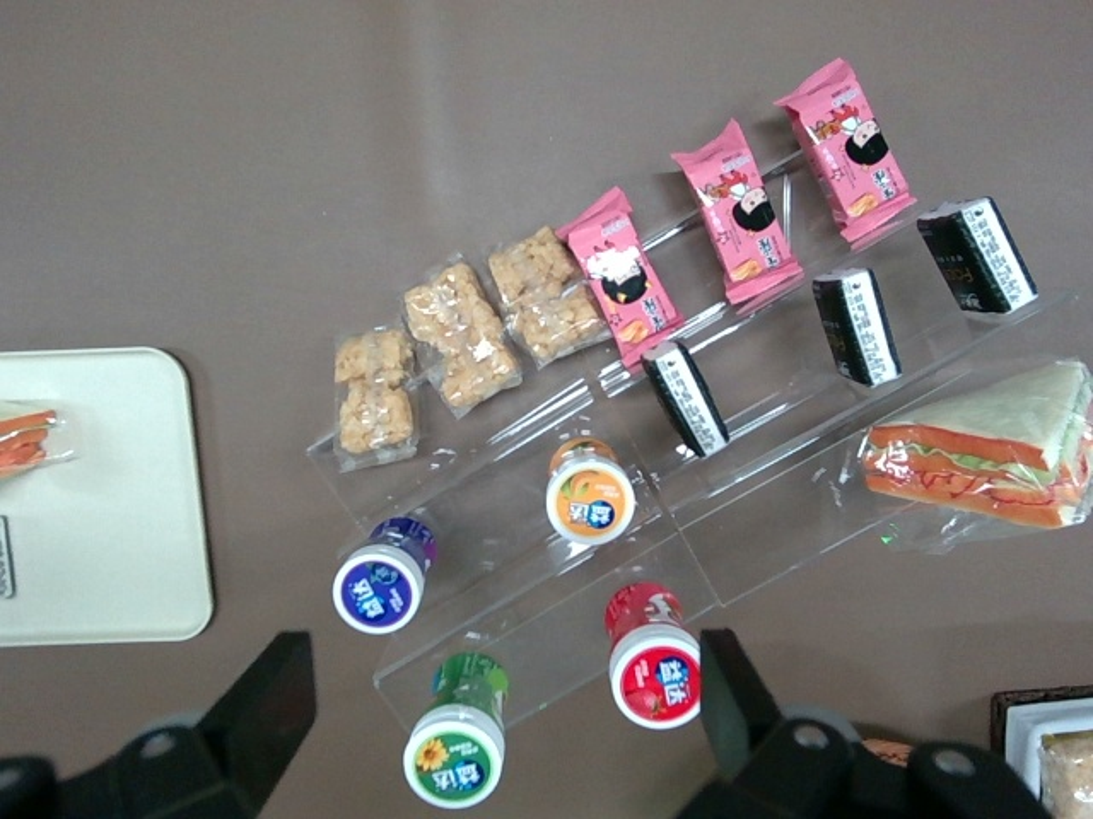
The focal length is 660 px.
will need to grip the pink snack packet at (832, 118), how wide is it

The real width of the pink snack packet at (832, 118) is roughly 2.0 inches.

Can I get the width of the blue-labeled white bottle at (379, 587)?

The blue-labeled white bottle at (379, 587) is roughly 2.1 inches across.

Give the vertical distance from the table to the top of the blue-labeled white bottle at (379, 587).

Measured up from the table, the highest point of the blue-labeled white bottle at (379, 587) is at 6.8 inches.

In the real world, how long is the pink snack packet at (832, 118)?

Measured along its longest side, the pink snack packet at (832, 118) is about 4.8 inches.

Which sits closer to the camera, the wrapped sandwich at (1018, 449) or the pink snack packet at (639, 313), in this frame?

The wrapped sandwich at (1018, 449) and the pink snack packet at (639, 313) differ in depth, and the closer of them is the wrapped sandwich.

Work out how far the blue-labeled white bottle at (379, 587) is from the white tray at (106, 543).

The white tray at (106, 543) lies at a distance from the blue-labeled white bottle at (379, 587) of about 13.6 inches.

